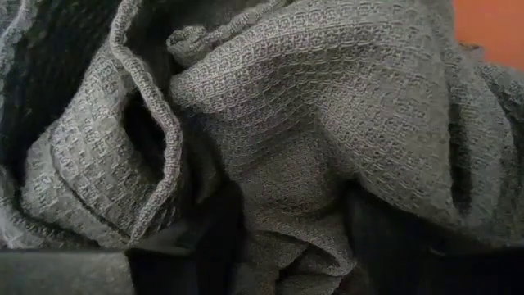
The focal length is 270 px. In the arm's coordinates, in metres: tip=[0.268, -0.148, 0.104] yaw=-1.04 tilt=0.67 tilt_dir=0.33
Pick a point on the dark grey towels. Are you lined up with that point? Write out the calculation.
Dark grey towels: at (311, 123)
Going straight down, the gripper lands at: (288, 196)
Offset right in the image ≈ -0.002 m
Offset up in the image ≈ 0.017 m
Image right, in the arm's axes = (cos(yaw), sin(yaw)) = (cos(-1.04), sin(-1.04)) = (0.506, -0.862)
Image up, in the arm's axes = (-sin(yaw), cos(yaw)) = (0.862, 0.506)
Move = offset right × image right + offset up × image up = -0.002 × (0.506, -0.862) + 0.017 × (0.862, 0.506) = (0.014, 0.010) m
New position = tip + move = (0.268, -0.148) + (0.014, 0.010) = (0.282, -0.138) m
Distance to move = √(0.014² + 0.010²) = 0.017 m
Lined up (within 0.02 m)? 0.017 < 0.02, so yes
